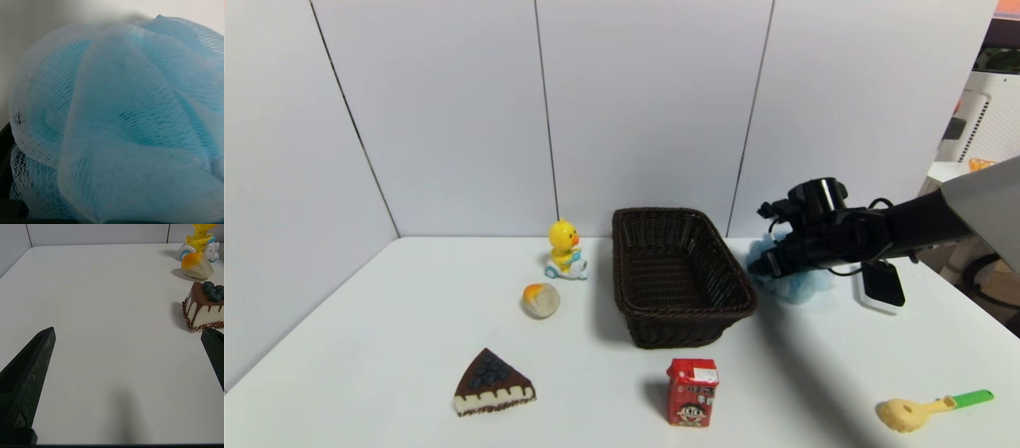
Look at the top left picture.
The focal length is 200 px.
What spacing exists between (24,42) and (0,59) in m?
0.02

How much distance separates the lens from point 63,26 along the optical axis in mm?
151

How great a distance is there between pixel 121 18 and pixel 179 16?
5.1 cm

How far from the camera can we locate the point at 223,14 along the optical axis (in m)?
0.18

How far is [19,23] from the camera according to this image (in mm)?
144

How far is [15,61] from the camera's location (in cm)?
14.2

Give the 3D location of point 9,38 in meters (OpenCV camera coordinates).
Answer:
(-0.073, -0.053, 0.142)

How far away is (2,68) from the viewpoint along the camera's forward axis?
0.14 m

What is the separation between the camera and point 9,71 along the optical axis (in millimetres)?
140

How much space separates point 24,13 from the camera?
0.14 metres

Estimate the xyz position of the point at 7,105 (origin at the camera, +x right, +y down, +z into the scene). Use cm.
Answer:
(-7.3, -0.4, 13.8)

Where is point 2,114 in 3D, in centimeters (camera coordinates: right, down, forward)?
(-7.6, 0.2, 13.7)

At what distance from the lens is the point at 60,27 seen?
150mm

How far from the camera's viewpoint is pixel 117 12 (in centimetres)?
16.1
